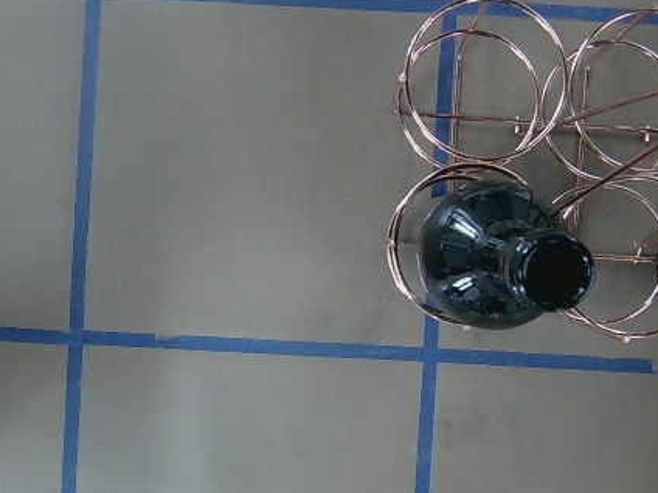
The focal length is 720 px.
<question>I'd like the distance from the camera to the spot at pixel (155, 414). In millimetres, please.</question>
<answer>497 mm</answer>
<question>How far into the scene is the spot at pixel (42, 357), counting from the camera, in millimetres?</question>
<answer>500 mm</answer>
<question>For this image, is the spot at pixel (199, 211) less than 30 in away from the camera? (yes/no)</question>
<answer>Yes</answer>
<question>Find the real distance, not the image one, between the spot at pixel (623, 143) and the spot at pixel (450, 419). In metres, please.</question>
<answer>0.222 m</answer>
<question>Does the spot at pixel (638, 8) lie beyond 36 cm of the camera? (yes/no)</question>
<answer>Yes</answer>
